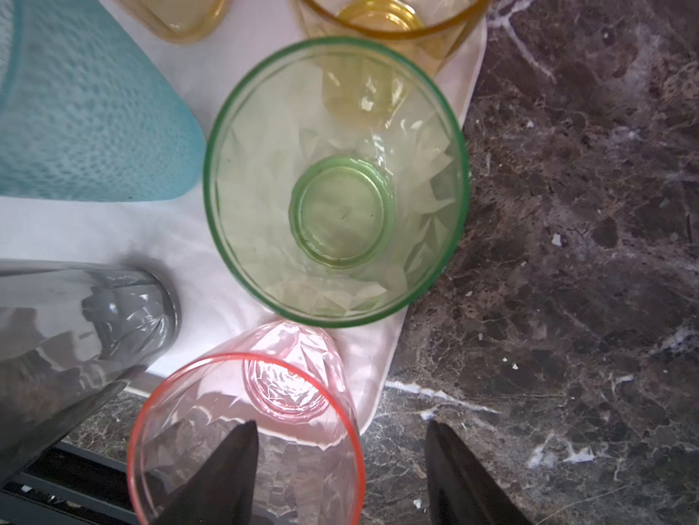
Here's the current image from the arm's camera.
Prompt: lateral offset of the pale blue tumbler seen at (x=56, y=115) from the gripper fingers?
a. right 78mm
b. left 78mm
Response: b

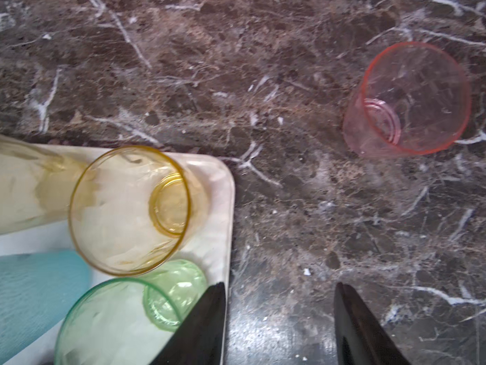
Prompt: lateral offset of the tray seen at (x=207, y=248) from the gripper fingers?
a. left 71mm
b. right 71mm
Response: a

